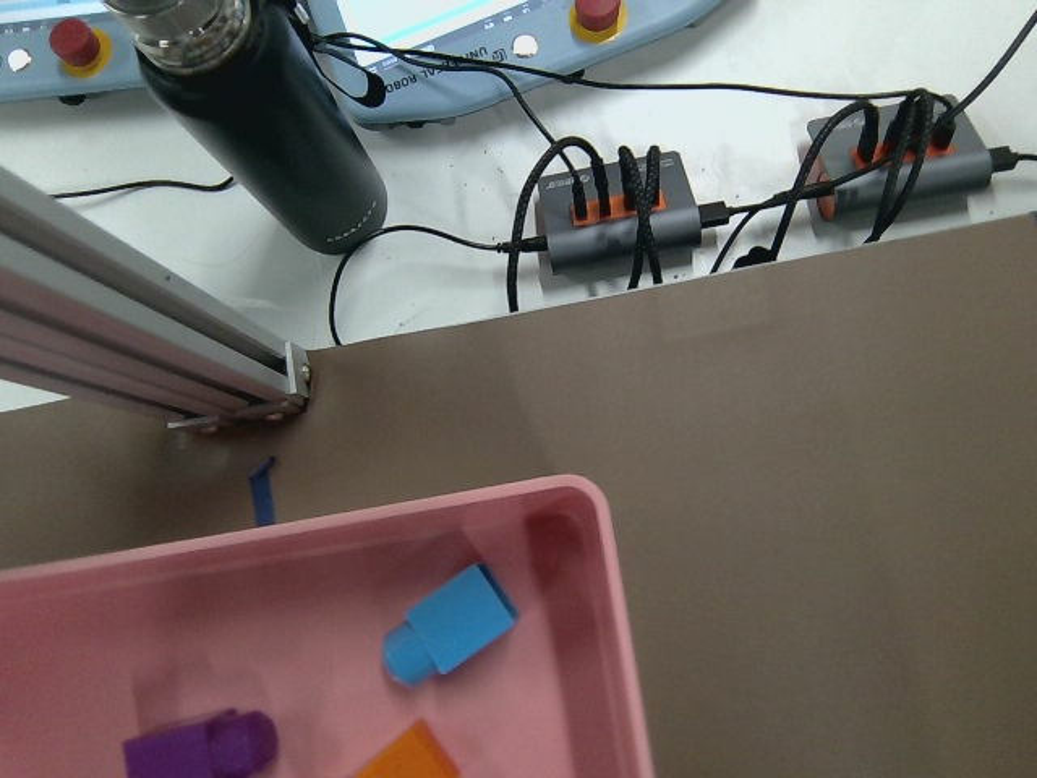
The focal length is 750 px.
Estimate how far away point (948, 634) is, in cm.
33.5
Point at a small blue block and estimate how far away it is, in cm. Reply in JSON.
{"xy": [470, 611], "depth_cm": 32.2}
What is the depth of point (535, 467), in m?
0.365
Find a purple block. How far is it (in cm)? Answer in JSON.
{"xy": [232, 744], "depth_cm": 32.5}
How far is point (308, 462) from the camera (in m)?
0.375
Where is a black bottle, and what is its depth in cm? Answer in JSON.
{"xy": [224, 64], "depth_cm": 33.1}
